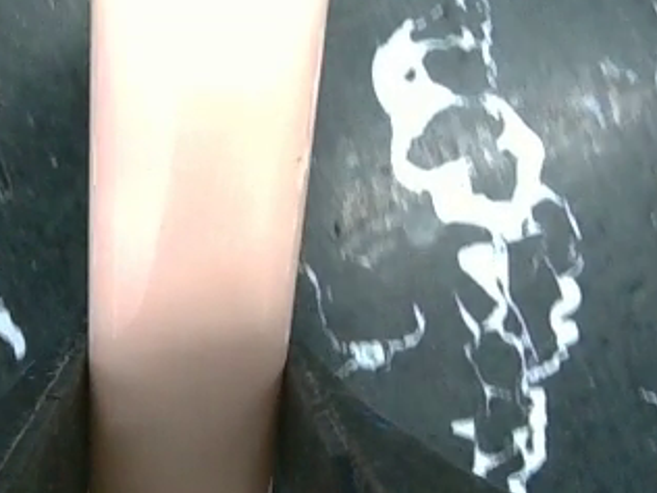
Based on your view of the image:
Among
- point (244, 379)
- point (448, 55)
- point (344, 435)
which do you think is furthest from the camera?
point (448, 55)

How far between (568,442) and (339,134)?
0.256 feet

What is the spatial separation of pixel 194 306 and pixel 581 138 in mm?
79

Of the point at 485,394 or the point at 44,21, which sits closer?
the point at 44,21

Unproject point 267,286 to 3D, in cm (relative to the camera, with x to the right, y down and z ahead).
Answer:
(-0.9, 0.6, 12.1)

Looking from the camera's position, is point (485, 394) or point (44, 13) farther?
point (485, 394)

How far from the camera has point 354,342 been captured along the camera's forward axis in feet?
0.52

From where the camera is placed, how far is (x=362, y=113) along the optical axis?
0.15 m

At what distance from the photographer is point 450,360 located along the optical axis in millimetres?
162

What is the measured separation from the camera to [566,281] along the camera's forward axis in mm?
161

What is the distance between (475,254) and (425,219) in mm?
12

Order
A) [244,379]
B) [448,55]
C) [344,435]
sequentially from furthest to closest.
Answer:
[448,55]
[244,379]
[344,435]

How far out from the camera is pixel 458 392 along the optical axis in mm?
164

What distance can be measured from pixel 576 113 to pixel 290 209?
61 millimetres

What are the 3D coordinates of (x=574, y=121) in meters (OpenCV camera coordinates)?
(0.043, -0.022, 0.153)

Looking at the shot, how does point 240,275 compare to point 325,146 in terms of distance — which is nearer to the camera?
point 240,275

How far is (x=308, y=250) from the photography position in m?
0.15

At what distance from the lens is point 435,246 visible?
15.5 cm

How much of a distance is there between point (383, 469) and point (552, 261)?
0.08m

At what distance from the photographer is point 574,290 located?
16.2cm

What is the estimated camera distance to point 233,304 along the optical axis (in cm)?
11.8

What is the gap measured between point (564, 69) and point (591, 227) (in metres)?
0.03

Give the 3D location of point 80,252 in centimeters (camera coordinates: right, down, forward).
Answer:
(-4.6, 0.1, 14.5)
